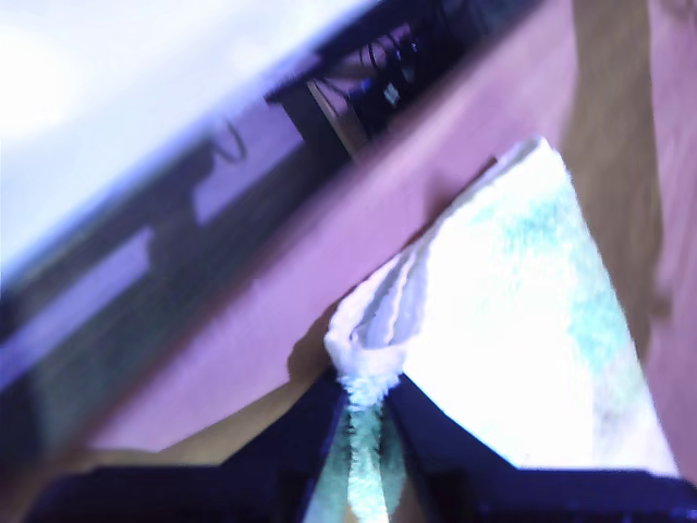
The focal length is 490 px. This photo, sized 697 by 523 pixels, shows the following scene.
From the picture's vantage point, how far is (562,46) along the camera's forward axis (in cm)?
20.0

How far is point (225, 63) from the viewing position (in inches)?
4.76

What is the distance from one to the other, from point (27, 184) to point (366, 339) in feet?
0.262

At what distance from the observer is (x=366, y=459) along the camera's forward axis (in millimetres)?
113

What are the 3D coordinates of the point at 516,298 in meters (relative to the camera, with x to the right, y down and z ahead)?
(0.053, 0.011, 0.161)

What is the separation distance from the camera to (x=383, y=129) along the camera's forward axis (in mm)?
150

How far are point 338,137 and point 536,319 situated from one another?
0.089m

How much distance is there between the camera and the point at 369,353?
0.110 m

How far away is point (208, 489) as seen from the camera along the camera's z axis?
0.177ft

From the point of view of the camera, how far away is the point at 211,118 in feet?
0.392

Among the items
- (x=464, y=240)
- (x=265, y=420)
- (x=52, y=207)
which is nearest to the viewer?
(x=52, y=207)

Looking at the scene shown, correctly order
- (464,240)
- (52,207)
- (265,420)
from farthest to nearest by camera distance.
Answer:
(464,240)
(265,420)
(52,207)

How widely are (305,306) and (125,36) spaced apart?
0.245 feet

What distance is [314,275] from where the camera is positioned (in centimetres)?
13.2

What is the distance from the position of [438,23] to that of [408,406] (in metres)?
0.129

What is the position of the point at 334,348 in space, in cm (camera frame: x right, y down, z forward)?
(-0.5, 2.0, 11.5)

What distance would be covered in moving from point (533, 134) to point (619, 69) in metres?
0.078

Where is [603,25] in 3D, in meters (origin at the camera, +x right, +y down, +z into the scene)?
(0.110, -0.106, 0.219)

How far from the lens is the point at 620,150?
0.748ft

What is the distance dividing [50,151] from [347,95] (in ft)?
0.256

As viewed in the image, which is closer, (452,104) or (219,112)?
(219,112)

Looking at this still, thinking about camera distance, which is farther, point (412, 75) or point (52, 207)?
point (412, 75)

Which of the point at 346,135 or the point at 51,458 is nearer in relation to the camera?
the point at 51,458
